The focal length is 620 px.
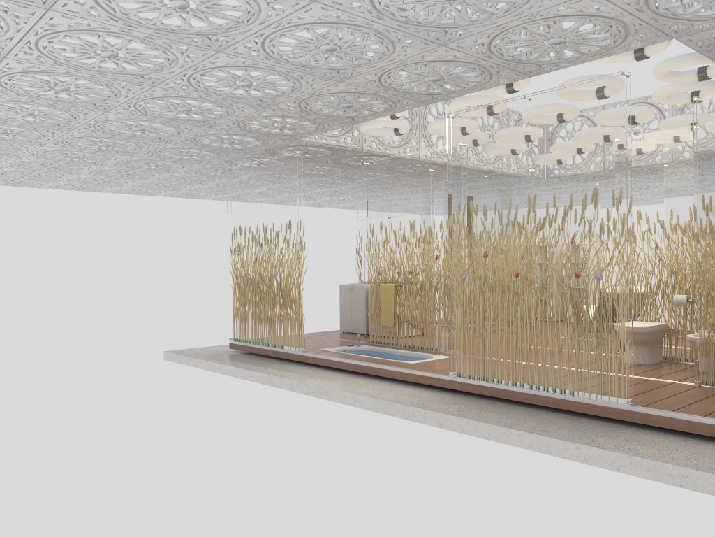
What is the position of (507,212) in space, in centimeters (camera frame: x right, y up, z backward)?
(136, 51, -562)

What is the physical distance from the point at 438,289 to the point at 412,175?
1.56 metres

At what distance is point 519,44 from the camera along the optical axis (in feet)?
15.6

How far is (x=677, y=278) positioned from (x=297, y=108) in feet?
15.1

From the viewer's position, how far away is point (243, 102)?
6319mm

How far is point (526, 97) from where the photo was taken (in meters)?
5.46

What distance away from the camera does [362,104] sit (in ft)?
21.3

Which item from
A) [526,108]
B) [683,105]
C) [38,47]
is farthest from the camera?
[683,105]

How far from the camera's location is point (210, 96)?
610cm

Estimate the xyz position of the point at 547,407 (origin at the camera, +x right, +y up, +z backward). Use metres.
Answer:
(1.69, -1.24, -5.53)

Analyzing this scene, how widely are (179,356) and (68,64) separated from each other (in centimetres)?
500

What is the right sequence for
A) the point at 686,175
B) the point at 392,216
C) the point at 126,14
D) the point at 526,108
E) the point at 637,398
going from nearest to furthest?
the point at 126,14 < the point at 637,398 < the point at 526,108 < the point at 686,175 < the point at 392,216

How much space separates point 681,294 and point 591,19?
3771mm

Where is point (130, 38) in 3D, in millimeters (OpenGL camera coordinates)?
(-1658, 1679, -4532)

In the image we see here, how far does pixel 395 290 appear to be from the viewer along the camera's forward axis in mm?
8385

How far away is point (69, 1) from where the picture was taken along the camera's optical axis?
388 centimetres

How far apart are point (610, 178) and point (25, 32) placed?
449 cm

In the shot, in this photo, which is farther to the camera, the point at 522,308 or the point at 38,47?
the point at 522,308

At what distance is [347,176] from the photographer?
1166 centimetres

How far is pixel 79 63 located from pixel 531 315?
14.3 ft

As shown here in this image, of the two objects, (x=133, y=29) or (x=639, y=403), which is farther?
(x=639, y=403)

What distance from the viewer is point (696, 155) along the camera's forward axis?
18.3ft

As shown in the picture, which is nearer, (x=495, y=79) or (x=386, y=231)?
(x=495, y=79)
